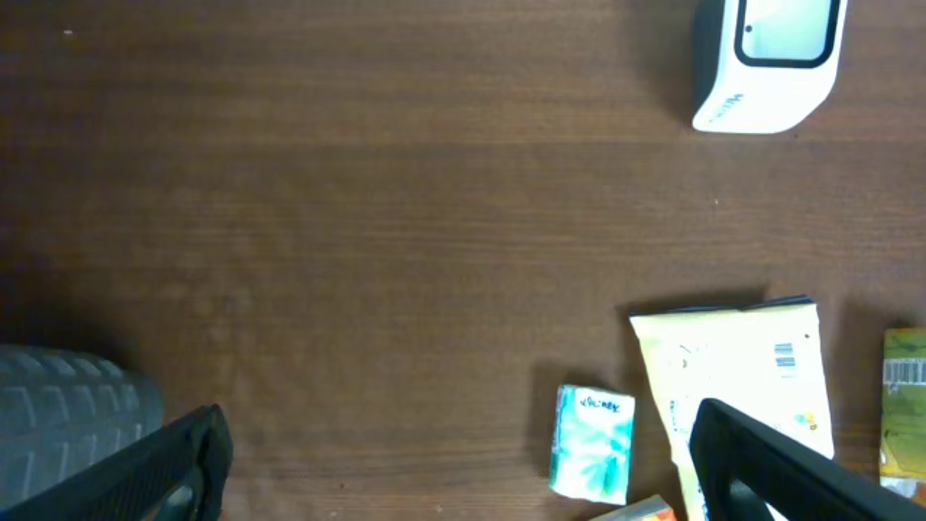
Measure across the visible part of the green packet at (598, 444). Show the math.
Real size ≈ 5.4 cm
Edge pixels: (553, 440), (629, 448)
Apparent size = √((629 − 553)² + (448 − 440)²) = 76 px
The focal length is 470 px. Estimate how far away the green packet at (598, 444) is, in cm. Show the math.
Depth = focal length × real size ÷ apparent size = 470 × 5.4 ÷ 76 = 33.4 cm
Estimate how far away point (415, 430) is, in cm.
36.3
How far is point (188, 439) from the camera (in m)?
0.08
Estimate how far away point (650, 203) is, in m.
0.40
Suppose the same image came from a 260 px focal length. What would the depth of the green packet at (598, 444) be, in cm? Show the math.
Depth = focal length × real size ÷ apparent size = 260 × 5.4 ÷ 76 = 18.5 cm
